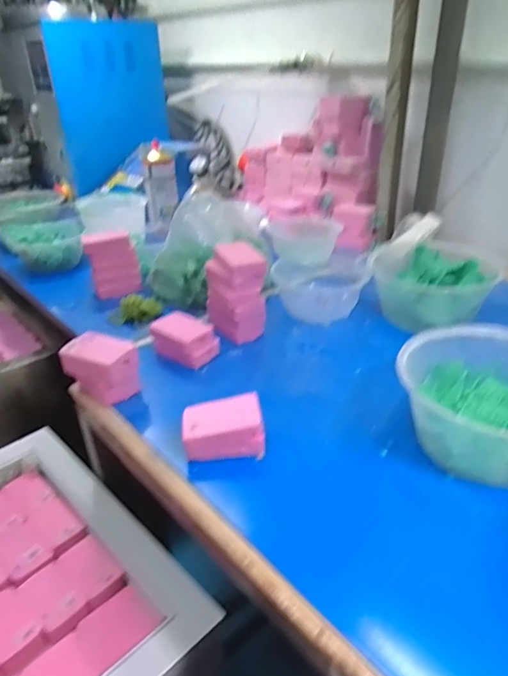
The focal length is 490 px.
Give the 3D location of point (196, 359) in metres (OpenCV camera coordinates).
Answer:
(-0.068, 0.025, 0.566)

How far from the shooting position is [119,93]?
43.71 inches

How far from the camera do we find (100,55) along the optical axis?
1.044 meters

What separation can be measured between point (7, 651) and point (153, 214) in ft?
2.505

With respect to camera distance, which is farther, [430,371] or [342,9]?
[342,9]

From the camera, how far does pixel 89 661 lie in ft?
1.567

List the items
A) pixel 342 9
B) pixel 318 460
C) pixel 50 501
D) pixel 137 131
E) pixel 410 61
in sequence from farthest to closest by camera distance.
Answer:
pixel 137 131
pixel 342 9
pixel 410 61
pixel 50 501
pixel 318 460

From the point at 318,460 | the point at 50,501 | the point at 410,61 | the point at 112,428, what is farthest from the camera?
the point at 410,61

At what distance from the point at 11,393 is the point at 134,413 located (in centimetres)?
40.8

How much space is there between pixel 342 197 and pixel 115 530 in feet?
2.283

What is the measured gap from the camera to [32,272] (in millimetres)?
868

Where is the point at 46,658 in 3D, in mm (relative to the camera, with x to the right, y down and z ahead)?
(-200, 309, 467)

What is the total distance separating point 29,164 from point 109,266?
660 millimetres

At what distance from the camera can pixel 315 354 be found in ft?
1.948

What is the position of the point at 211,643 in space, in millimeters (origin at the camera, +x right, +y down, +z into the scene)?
(-41, 292, 463)

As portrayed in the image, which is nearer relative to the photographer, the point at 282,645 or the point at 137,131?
the point at 282,645

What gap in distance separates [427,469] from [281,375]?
19.2 cm

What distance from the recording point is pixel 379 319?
2.115ft

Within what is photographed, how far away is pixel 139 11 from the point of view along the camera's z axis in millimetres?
1298

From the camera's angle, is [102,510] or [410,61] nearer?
[102,510]

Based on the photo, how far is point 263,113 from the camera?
1.174m

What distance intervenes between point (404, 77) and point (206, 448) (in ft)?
2.290

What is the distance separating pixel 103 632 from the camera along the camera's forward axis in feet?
1.625
